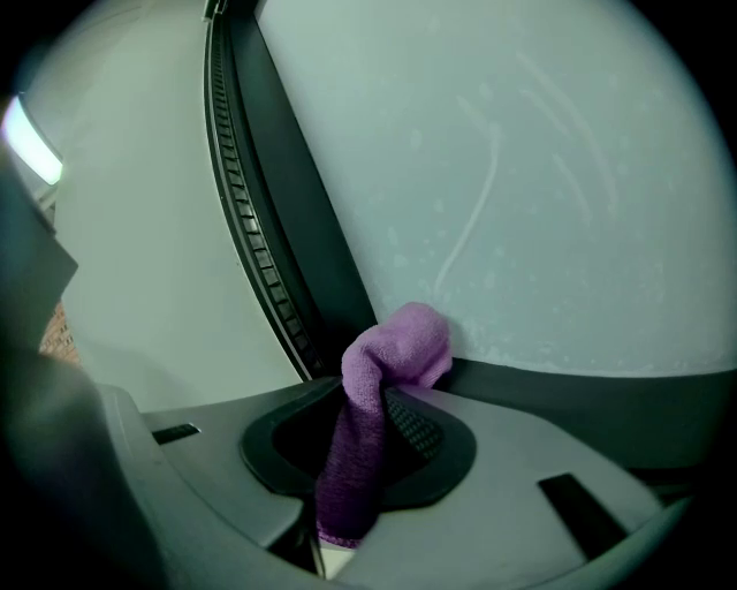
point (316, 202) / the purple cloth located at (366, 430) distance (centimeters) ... 18
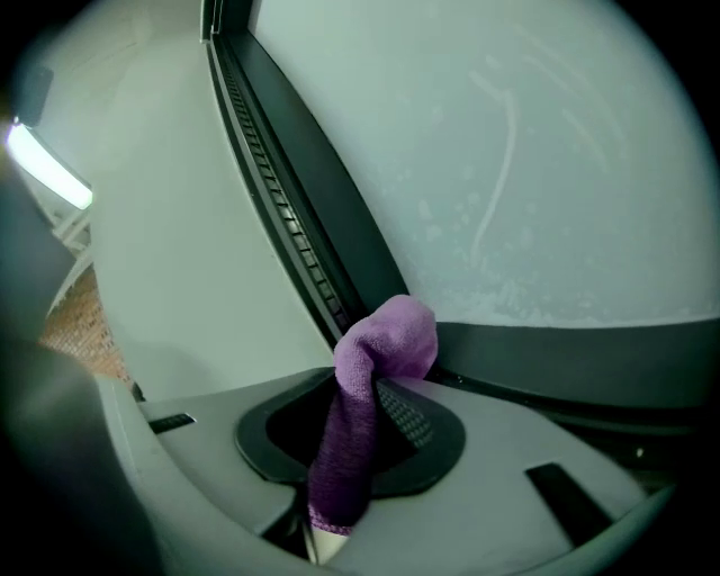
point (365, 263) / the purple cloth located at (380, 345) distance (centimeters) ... 9
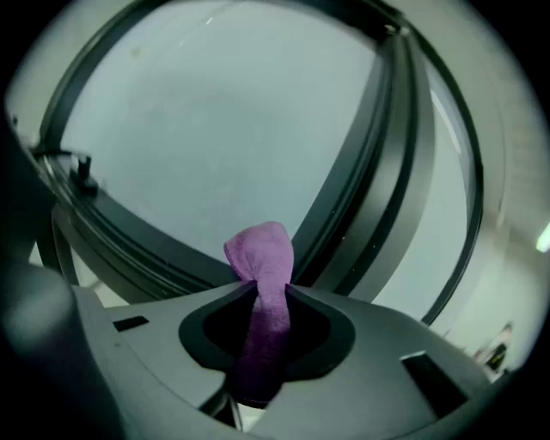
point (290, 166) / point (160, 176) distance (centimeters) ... 18
